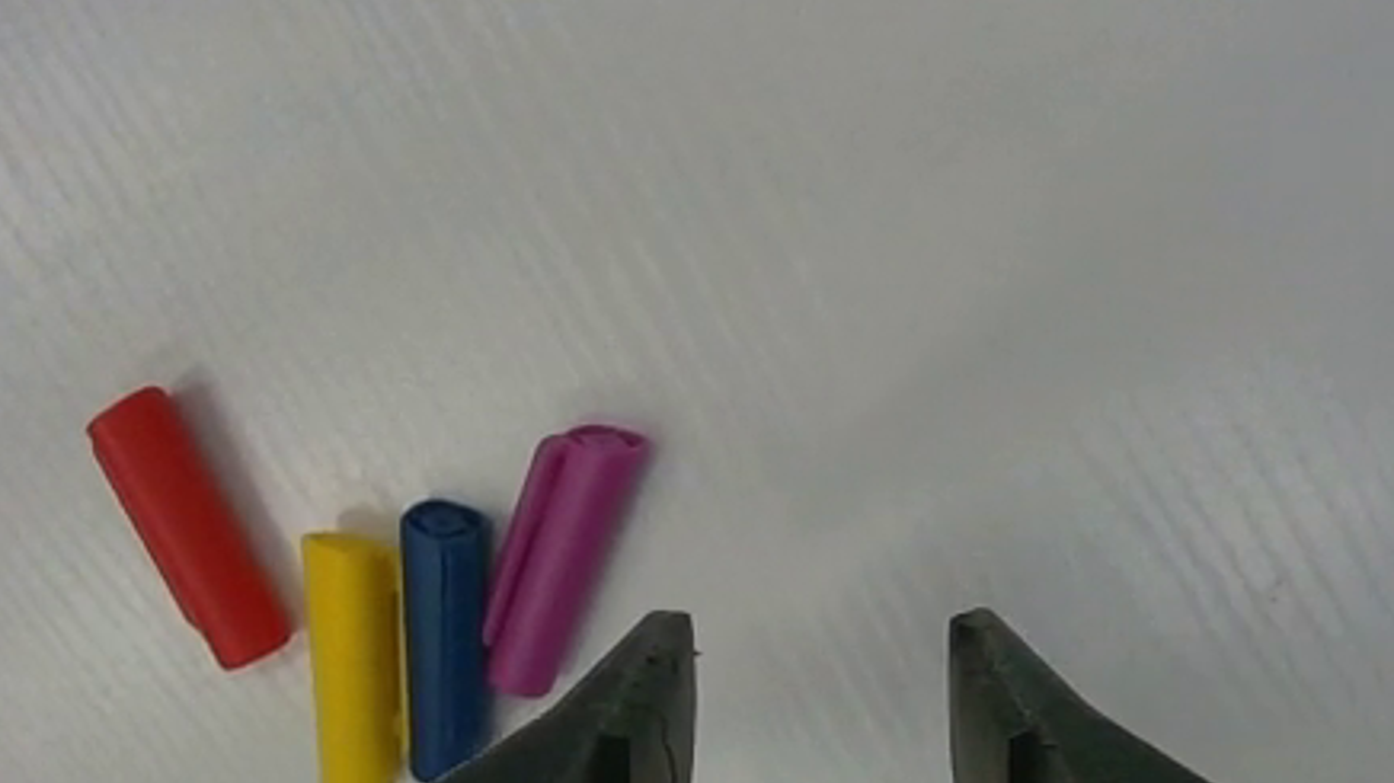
Split the photo with one vertical cut so the red cap near (151,458) and the purple cap near (564,522) land in different parts: is the red cap near (151,458) in the left or right part?
Answer:
left
If I exchange the positions of the purple cap near (564,522) and the red cap near (151,458), which way does the red cap near (151,458) travel in this photo, right or left?
Answer:
right
